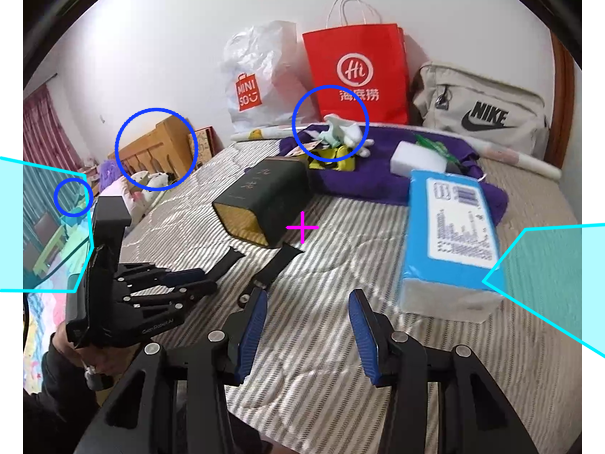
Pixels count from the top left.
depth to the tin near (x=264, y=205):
23.9 cm
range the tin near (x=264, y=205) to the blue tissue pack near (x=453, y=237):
18.9 cm
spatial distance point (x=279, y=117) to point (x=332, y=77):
17.3 cm
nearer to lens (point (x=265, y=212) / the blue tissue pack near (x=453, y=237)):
the blue tissue pack near (x=453, y=237)
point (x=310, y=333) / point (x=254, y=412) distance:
8.9 cm
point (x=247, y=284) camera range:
23.7 cm
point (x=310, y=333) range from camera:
18.0 cm
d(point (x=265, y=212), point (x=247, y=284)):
8.2 cm
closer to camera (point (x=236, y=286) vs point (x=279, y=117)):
point (x=236, y=286)
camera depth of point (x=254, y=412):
13.4 cm
